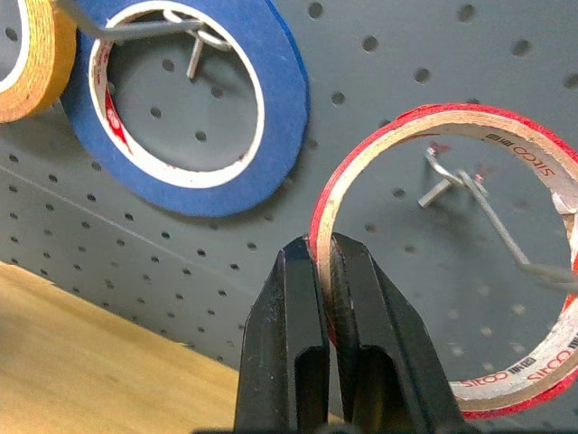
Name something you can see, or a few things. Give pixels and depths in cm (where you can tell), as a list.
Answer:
- red tape (379, 136): 8.6 cm
- metal hook (496, 217)

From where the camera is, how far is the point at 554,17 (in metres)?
0.124

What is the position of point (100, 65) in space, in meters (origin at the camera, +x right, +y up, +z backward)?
(-0.082, 0.068, -0.158)

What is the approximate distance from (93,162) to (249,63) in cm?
11.0

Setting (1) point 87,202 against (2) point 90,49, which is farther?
(1) point 87,202

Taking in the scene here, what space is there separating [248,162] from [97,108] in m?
0.075

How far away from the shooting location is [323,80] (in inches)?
5.88

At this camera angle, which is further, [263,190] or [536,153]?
[263,190]

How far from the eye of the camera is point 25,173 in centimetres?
20.9

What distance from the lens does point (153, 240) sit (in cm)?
22.0

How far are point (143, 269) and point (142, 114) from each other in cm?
11.0

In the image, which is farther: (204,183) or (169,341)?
(169,341)

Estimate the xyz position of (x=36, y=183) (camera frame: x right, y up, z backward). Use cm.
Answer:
(-14.9, 2.0, -21.3)

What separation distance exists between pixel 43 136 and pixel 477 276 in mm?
243

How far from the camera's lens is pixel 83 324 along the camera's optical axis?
265 millimetres

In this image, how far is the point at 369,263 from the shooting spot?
3.08 inches

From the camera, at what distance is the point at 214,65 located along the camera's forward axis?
0.154 metres

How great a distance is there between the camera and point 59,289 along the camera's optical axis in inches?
10.70
